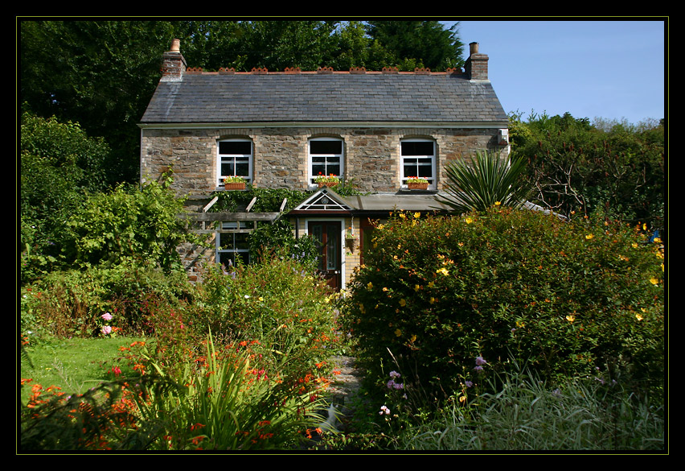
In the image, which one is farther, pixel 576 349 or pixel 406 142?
pixel 406 142

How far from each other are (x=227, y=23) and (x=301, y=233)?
13588 millimetres

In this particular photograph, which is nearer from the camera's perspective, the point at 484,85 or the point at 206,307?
the point at 206,307

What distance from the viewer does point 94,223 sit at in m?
8.69

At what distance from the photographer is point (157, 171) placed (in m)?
14.5

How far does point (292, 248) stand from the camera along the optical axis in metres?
12.5

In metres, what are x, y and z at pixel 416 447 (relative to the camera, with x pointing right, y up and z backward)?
(0.52, -1.48, -3.15)

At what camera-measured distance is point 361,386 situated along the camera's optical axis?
4566 millimetres

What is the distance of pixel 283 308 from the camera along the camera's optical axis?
565 centimetres

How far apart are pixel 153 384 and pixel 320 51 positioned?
21382 mm

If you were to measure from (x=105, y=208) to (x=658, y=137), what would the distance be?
23.2 meters

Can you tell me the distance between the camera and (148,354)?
4.23 m

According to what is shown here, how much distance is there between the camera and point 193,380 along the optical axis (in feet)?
11.7

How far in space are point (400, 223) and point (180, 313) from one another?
2.73 meters

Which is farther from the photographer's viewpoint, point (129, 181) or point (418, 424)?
point (129, 181)

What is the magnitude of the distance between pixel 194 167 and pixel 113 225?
6.09 metres

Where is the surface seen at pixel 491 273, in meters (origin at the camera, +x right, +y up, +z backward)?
(1.17, -0.30, -3.51)

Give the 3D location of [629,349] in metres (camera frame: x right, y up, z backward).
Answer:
(2.09, -0.83, -3.28)

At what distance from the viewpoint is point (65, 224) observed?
8.82 metres

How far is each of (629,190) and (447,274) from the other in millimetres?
18611

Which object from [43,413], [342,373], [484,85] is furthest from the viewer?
[484,85]

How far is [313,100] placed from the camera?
15320 mm

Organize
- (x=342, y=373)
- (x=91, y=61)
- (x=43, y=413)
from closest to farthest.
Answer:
1. (x=43, y=413)
2. (x=342, y=373)
3. (x=91, y=61)
